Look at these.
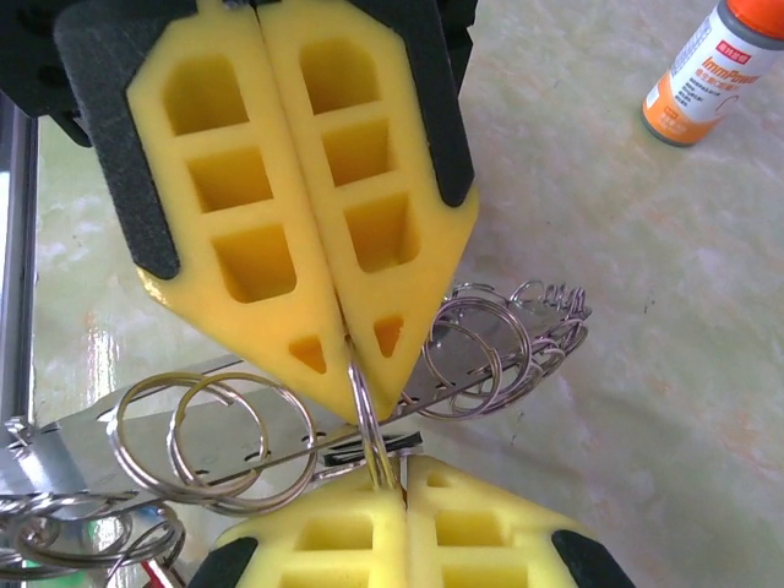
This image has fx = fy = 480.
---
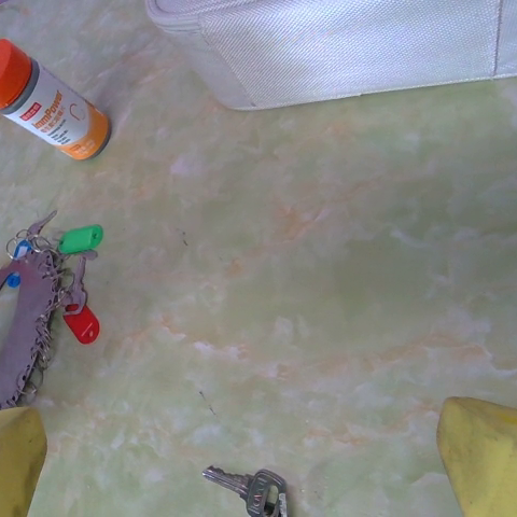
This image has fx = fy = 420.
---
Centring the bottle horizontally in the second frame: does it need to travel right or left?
Right.
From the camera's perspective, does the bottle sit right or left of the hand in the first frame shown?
Right.
